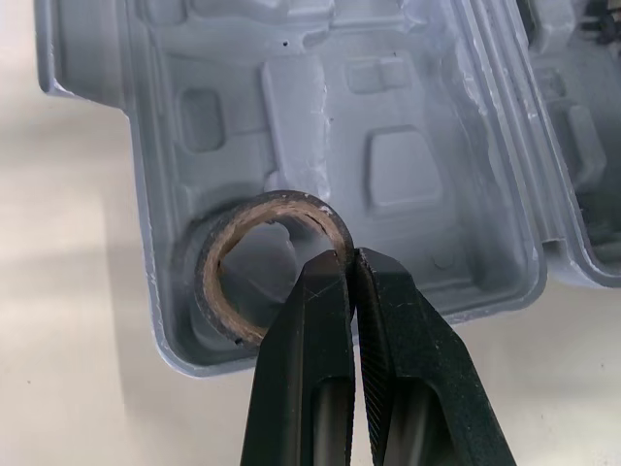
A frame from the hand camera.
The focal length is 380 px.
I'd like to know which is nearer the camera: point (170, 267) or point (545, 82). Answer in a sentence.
Of point (170, 267) and point (545, 82), nearest the camera position is point (170, 267).

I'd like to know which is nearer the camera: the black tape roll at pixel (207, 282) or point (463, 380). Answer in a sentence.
Of the black tape roll at pixel (207, 282) and point (463, 380), nearest the camera position is point (463, 380).

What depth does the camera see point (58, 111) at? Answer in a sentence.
The scene depth at point (58, 111) is 13.0 centimetres.

